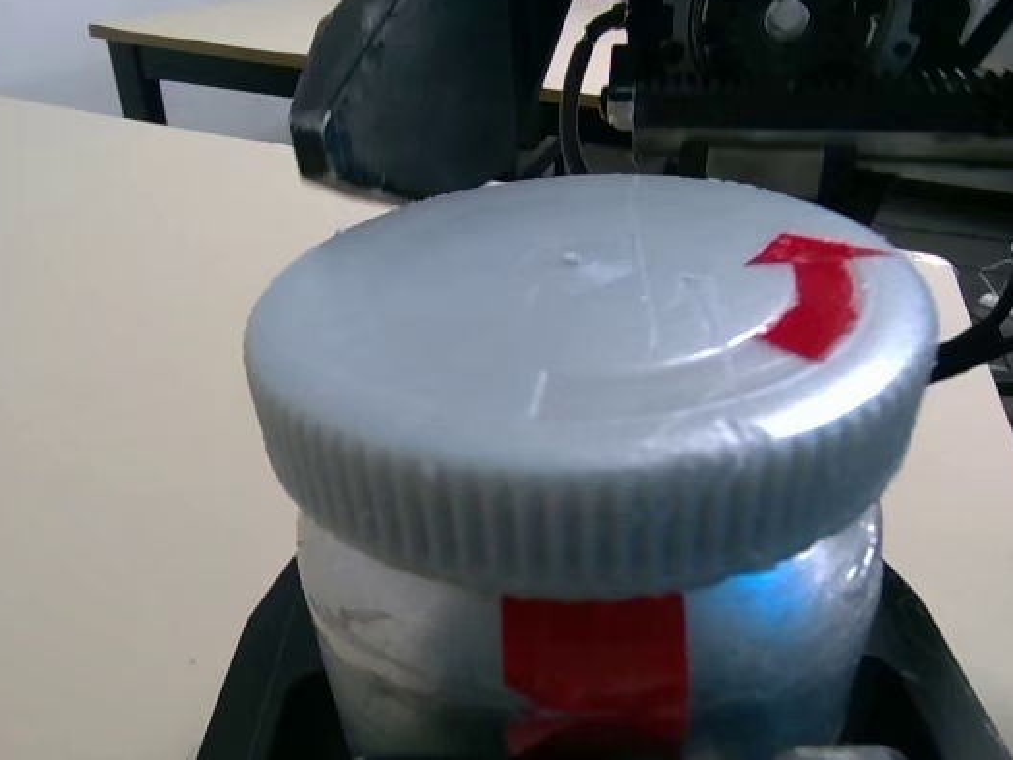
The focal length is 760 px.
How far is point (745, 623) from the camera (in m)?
0.06
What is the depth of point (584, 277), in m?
0.07
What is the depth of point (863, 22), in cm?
12.8
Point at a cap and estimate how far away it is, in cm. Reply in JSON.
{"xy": [575, 387], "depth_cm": 5.9}
